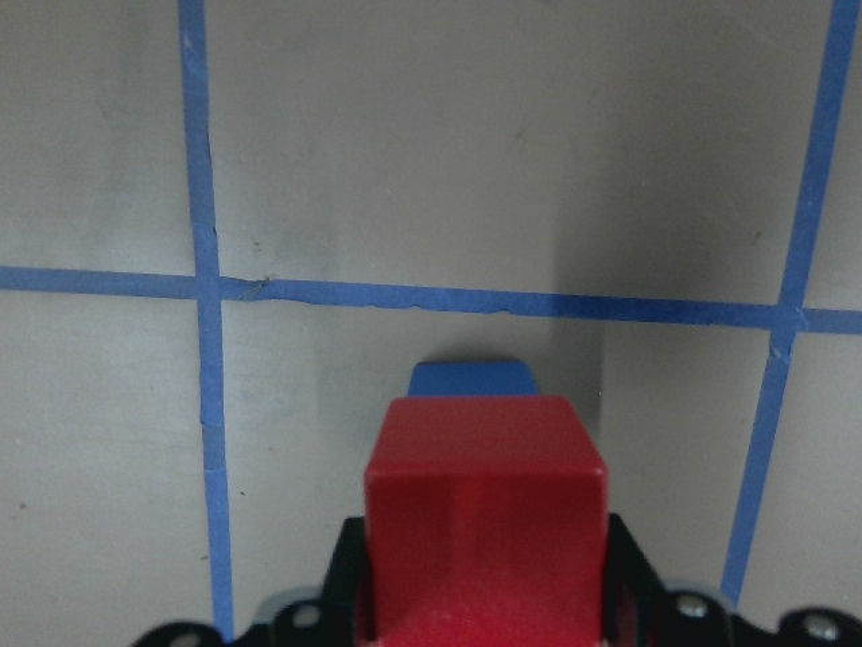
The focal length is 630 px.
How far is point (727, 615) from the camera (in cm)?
10.8
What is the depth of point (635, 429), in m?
0.267
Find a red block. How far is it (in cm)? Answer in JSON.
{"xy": [485, 518], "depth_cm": 13.7}
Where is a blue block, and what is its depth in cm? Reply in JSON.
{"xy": [468, 379], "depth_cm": 24.5}
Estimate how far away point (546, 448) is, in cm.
14.4
